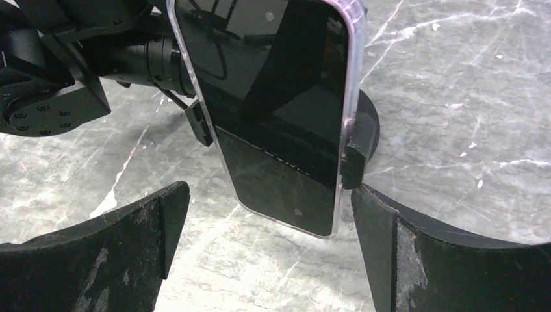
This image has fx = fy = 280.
How far ahead of your fingertips is the phone, counting only the way the gripper faces?
About 1.9 cm.

